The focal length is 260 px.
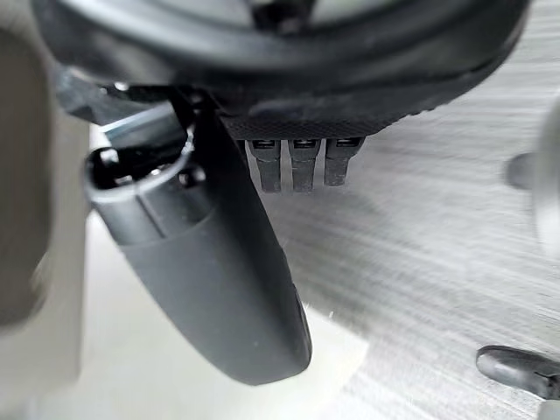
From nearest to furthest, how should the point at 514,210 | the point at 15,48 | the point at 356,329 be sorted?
the point at 15,48 → the point at 514,210 → the point at 356,329

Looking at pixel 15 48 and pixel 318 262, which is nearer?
pixel 15 48

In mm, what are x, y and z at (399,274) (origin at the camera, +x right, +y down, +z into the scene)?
(263, 138, 602)

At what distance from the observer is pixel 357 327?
661 mm

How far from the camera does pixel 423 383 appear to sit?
57.3 centimetres

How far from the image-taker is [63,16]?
3.8cm

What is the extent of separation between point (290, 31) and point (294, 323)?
73mm

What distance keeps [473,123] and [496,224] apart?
20.0 cm

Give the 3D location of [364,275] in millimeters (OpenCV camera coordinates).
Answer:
(198, 151, 649)

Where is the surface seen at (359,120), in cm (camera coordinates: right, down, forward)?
(2.0, -2.5, 7.0)

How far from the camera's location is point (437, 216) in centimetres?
55.8

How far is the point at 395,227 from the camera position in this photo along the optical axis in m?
0.606

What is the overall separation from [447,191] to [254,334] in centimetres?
59.4

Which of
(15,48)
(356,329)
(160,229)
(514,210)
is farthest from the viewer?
(356,329)

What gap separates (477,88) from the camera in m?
0.510

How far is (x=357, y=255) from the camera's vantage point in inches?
25.99

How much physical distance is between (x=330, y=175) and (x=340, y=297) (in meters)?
0.583

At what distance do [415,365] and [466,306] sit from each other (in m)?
0.176

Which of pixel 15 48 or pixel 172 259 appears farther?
pixel 15 48

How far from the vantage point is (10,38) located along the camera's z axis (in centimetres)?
16.7

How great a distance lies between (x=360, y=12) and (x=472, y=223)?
0.606m

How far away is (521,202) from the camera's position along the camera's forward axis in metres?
0.479
